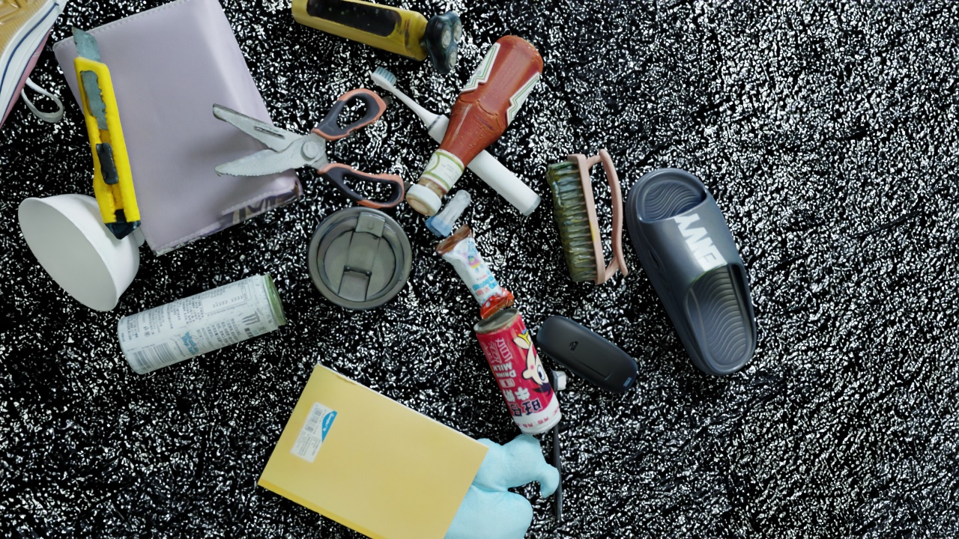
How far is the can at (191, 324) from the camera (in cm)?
67.5
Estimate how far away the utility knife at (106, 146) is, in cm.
57.5
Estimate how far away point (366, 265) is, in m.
0.61
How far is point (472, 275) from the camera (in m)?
0.73
